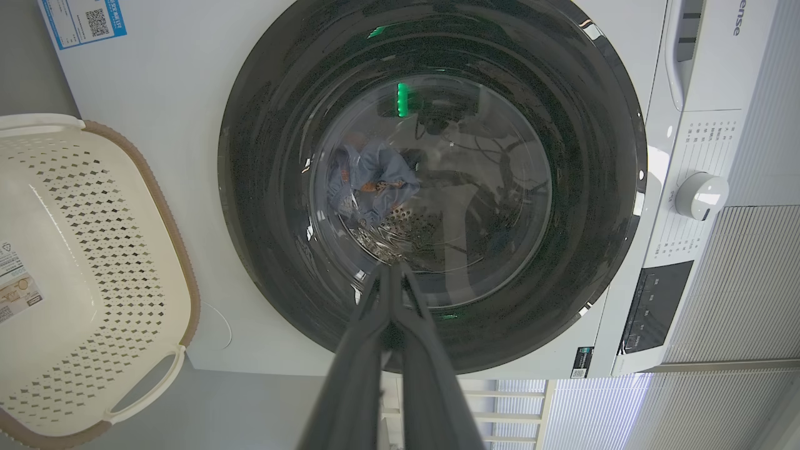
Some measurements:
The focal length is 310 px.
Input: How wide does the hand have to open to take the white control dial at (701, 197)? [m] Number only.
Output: 0.045
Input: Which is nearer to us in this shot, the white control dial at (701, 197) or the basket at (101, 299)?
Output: white control dial
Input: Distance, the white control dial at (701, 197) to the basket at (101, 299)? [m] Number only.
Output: 0.709
